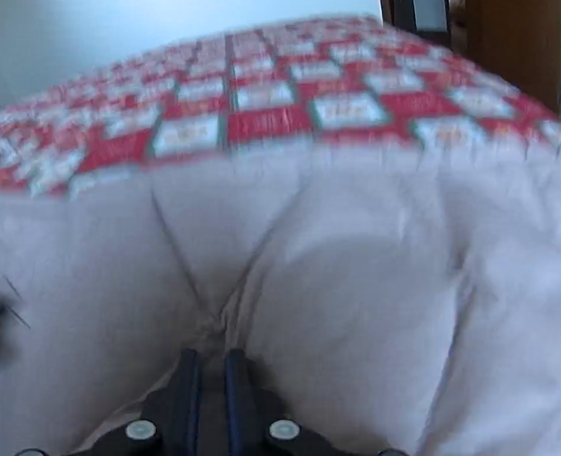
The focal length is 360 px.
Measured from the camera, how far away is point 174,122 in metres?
0.460

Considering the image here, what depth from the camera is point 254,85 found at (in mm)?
532

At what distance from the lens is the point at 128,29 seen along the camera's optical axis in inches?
67.70

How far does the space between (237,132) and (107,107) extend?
370 mm

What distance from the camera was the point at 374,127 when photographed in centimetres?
37.2

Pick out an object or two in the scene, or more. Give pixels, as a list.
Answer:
- beige quilted coat [424, 316]

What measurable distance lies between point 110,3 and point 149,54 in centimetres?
102.1

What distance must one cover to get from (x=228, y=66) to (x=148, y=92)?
0.165 meters

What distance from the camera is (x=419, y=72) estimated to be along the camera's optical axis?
1.701 feet

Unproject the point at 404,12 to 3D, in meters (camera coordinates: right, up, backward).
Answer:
(1.414, 2.284, -3.199)

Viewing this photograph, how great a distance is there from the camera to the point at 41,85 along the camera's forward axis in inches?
69.42

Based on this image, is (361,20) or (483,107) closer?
(483,107)

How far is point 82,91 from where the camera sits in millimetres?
829

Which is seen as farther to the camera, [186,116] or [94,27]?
[94,27]

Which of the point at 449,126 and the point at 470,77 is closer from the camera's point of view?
the point at 449,126

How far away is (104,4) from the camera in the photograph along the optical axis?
159.4 centimetres

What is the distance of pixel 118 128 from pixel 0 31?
2012mm

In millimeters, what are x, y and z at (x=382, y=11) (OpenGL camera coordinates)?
(695, 1344, -1909)
